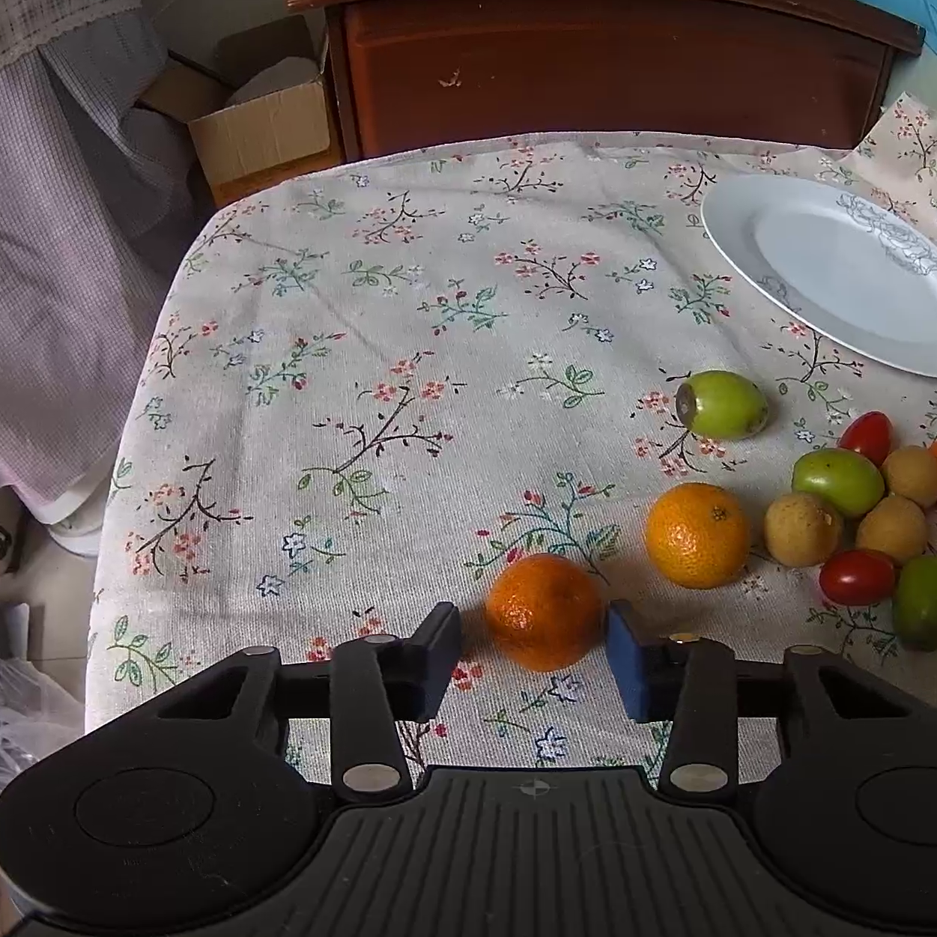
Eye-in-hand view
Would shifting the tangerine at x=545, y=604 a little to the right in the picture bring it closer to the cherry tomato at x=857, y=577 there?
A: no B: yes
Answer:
B
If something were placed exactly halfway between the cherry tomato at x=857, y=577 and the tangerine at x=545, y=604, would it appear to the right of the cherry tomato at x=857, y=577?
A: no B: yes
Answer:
A
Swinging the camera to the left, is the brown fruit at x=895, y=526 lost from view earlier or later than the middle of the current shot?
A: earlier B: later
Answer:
A
